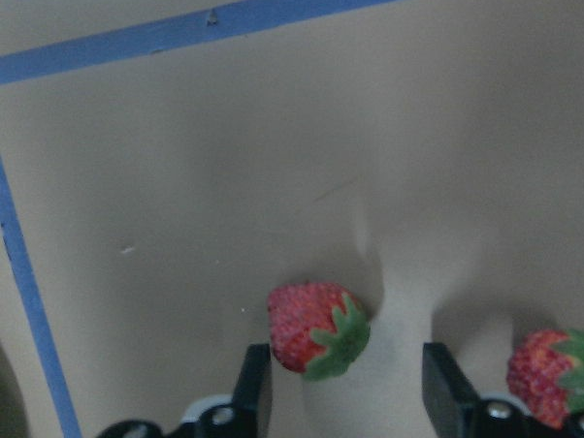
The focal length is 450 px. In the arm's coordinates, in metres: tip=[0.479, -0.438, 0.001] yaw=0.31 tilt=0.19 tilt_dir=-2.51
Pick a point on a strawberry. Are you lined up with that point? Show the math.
Strawberry: pixel (320, 330)
Where the gripper would land: (347, 361)
Gap right in the image ≈ -0.005 m
Gap up in the image ≈ 0.024 m
Image right, in the arm's axes = (cos(yaw), sin(yaw)) = (cos(0.31), sin(0.31)) = (0.952, 0.305)
Image up, in the arm's axes = (-sin(yaw), cos(yaw)) = (-0.305, 0.952)
Move = gap right · image right + gap up · image up = -0.005 · (0.952, 0.305) + 0.024 · (-0.305, 0.952) = (-0.012, 0.021) m
Goal = tip + move = (0.479, -0.438) + (-0.012, 0.021) = (0.467, -0.417) m
Length of the move = √((-0.012)² + 0.021²) = 0.024 m
Lined up (within 0.02 m)? 0.024 ≥ 0.02, so no
